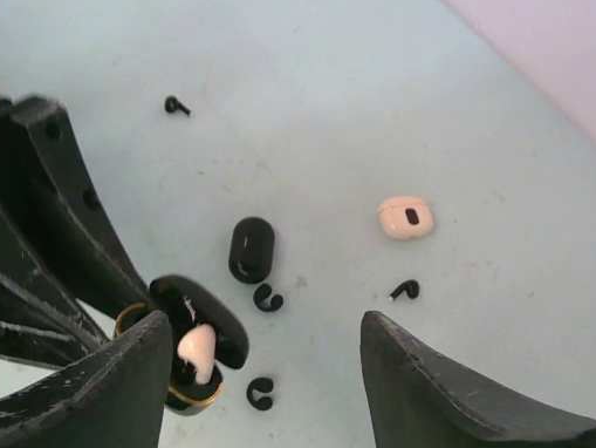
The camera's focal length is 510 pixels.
How far does the arm still need to advance before the fingertips are even with the small black curled earbud seen at (260, 384)?
=> About 104 mm
Lateral shift needed to align the end effector with the small black curled earbud seen at (260, 384)?
=> Left: 4 mm
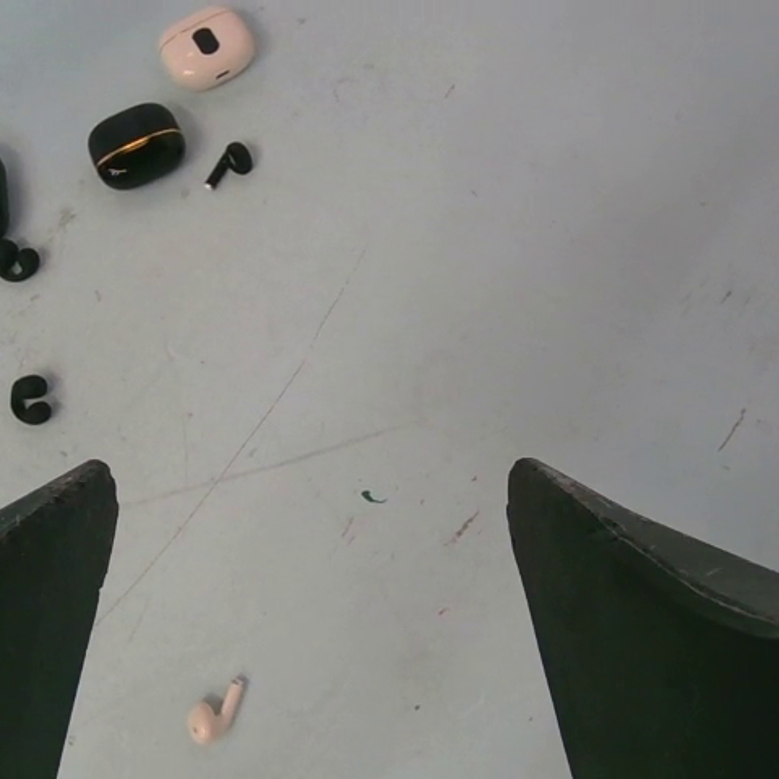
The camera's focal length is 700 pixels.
How far does the arm still need to advance before the fingertips are even with the small black curled earbud seen at (30, 388)?
=> About 154 mm
Lateral shift needed to align the end effector with the beige earbud seen at (206, 723)?
=> Left: 47 mm
